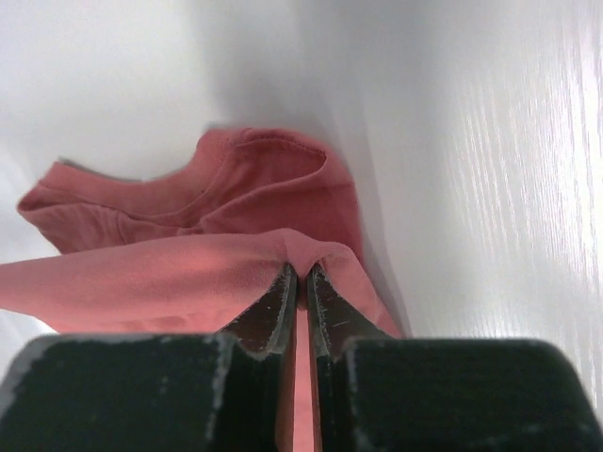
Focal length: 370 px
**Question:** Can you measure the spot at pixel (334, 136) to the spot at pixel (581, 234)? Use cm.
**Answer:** approx. 11.3 cm

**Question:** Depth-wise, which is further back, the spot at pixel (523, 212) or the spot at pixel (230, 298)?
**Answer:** the spot at pixel (230, 298)

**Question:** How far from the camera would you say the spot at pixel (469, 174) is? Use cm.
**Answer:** approx. 15.8 cm

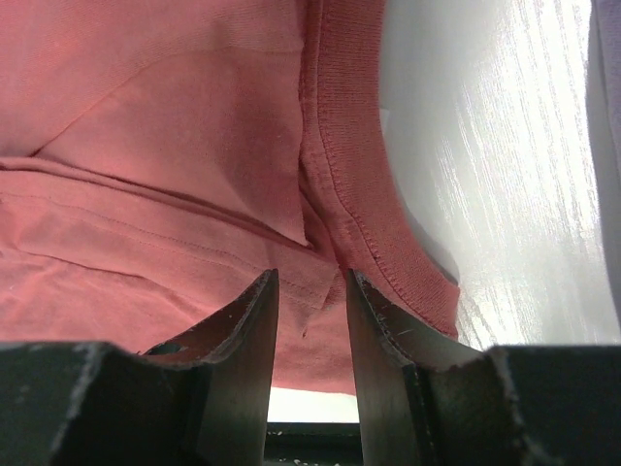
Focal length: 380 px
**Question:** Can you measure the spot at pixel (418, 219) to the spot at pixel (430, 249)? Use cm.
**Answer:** approx. 1.5 cm

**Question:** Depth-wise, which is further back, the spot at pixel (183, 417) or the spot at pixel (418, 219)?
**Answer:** the spot at pixel (418, 219)

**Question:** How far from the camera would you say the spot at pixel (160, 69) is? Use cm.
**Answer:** approx. 15.5 cm

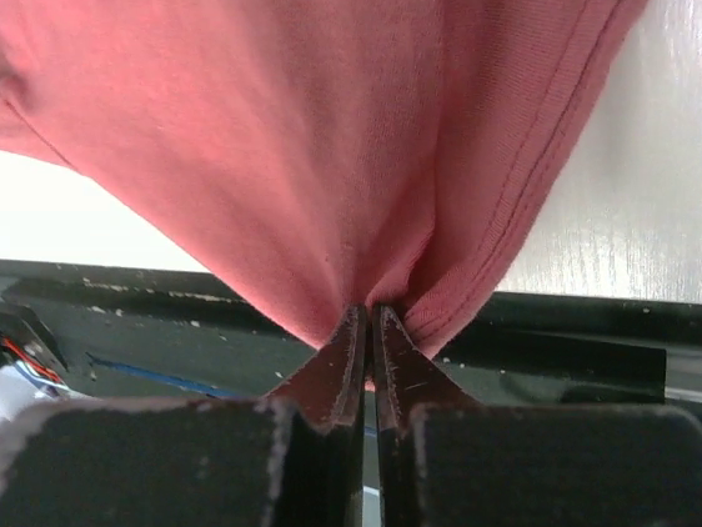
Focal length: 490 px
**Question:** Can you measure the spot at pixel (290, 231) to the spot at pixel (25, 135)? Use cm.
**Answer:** approx. 15.4 cm

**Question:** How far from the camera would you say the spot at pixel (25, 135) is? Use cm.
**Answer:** approx. 24.1 cm

